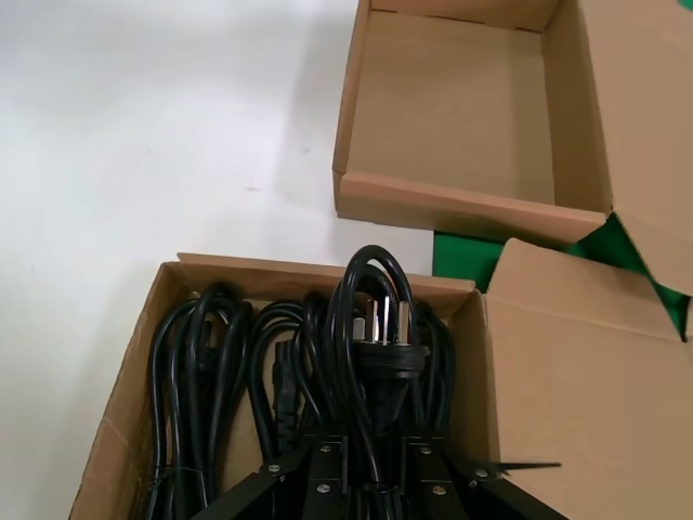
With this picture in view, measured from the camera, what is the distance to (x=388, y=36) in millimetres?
403

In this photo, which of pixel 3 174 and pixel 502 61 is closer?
pixel 3 174

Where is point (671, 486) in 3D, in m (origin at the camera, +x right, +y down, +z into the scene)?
(0.186, 0.129, 0.242)

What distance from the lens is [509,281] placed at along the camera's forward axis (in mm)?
260

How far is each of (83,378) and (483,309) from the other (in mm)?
252

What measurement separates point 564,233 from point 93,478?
314 mm

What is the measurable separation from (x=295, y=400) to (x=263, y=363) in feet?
0.11

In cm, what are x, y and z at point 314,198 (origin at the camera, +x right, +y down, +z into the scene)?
(-2.7, -5.0, 33.0)

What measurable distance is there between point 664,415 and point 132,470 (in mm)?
317

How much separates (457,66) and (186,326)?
1.085ft

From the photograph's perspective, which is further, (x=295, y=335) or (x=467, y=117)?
(x=467, y=117)

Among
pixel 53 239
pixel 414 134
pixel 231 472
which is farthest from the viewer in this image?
pixel 414 134

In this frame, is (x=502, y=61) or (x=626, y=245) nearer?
(x=626, y=245)

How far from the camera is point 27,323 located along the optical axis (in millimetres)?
278

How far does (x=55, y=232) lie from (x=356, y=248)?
21.9cm

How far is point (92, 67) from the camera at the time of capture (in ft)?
1.20

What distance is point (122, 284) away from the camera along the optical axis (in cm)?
29.3

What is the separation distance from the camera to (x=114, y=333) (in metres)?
0.28

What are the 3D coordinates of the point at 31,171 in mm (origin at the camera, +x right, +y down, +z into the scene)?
(-243, -70, 322)

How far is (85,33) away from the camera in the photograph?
38.0 cm

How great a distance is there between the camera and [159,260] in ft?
0.99

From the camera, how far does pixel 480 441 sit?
226 mm

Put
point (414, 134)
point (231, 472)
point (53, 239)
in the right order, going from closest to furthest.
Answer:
point (231, 472), point (53, 239), point (414, 134)
